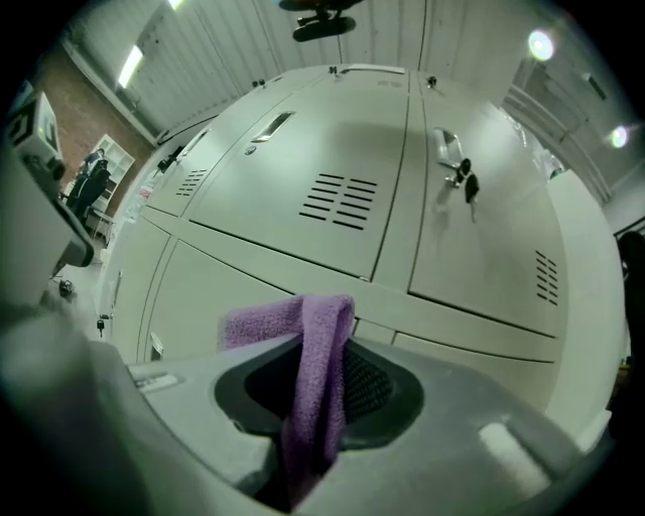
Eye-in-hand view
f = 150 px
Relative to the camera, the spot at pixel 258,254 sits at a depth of 6 in.
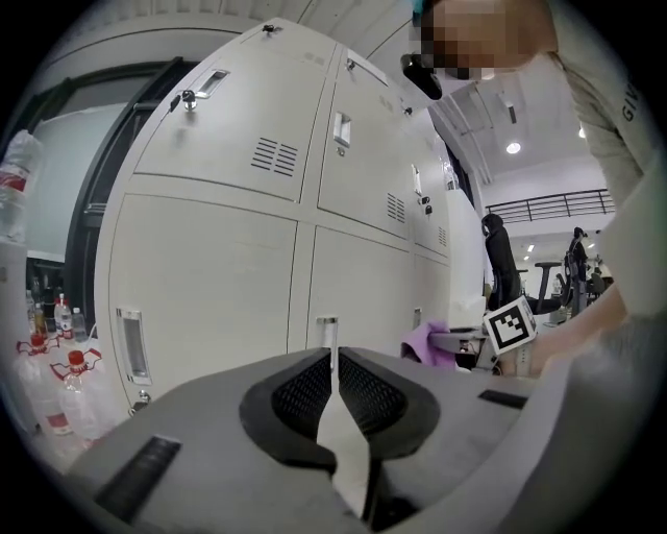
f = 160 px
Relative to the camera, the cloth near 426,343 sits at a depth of 11 in.
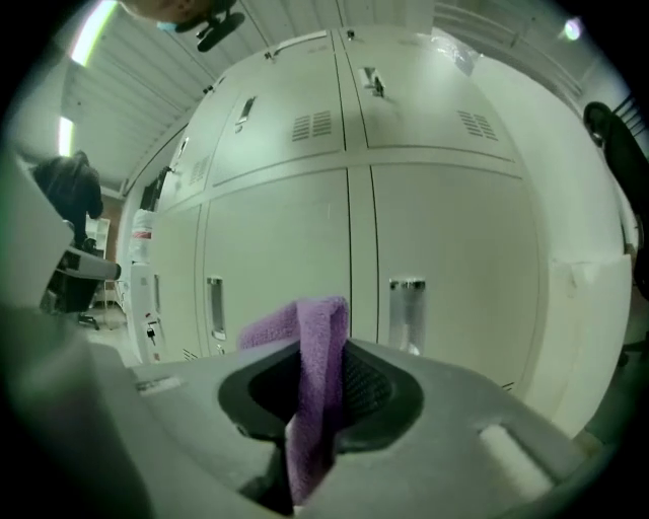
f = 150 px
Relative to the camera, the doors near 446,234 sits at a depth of 6 in.
